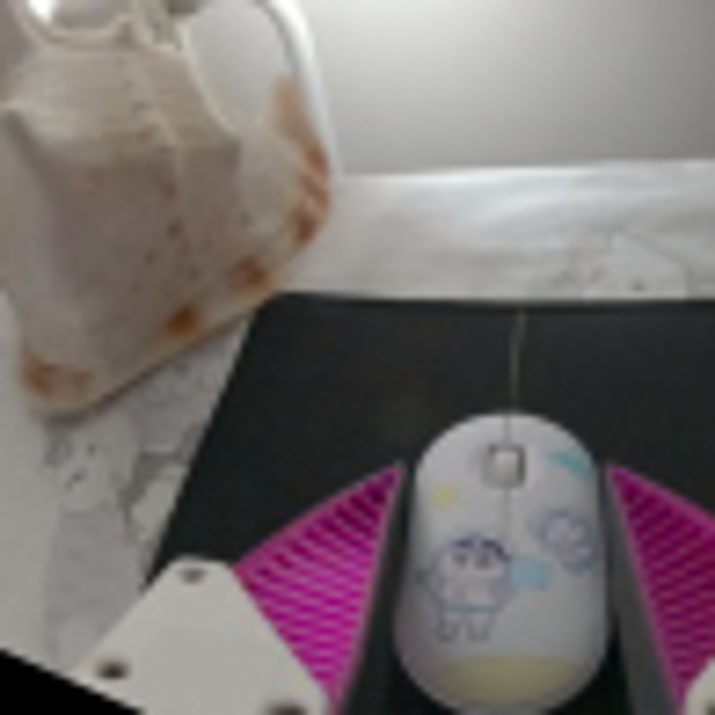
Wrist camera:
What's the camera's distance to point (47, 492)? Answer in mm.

258

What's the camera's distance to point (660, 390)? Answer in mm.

224

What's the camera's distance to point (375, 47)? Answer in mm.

557

